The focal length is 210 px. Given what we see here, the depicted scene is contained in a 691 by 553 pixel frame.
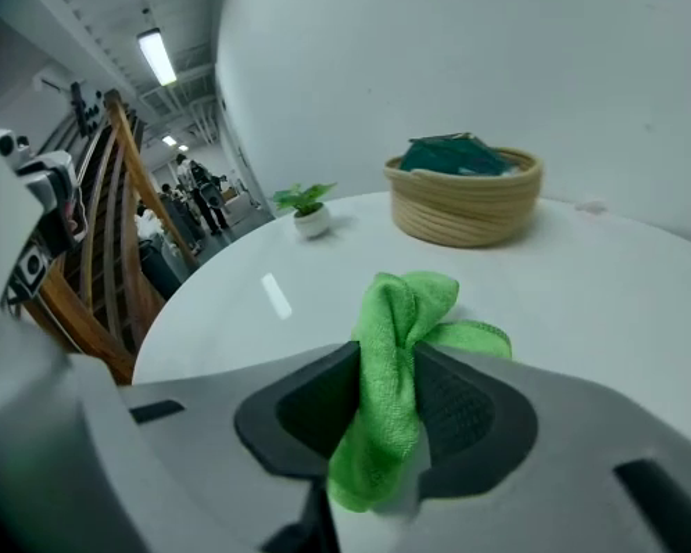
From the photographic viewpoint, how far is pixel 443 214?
0.20 metres

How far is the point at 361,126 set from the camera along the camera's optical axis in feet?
1.52

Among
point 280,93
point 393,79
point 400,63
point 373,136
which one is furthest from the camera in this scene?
point 280,93

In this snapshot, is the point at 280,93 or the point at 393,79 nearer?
the point at 393,79

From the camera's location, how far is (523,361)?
4.41 inches

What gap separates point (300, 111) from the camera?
2.228 ft

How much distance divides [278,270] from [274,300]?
2.52 inches

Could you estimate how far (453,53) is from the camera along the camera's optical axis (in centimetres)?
18.1

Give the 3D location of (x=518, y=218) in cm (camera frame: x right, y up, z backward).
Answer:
(18.4, 5.8, -17.0)

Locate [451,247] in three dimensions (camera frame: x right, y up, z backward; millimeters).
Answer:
(123, 32, -221)

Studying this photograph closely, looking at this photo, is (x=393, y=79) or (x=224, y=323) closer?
(x=224, y=323)

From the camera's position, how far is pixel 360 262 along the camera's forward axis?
26.4cm

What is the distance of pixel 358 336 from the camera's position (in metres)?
0.11

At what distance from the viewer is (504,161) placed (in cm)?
16.7

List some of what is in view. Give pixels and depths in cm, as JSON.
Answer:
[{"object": "single green cloth", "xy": [390, 365], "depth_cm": 10.3}]

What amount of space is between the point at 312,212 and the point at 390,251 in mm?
148

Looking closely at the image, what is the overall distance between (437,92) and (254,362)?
47.0cm

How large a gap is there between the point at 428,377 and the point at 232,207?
443.5 cm
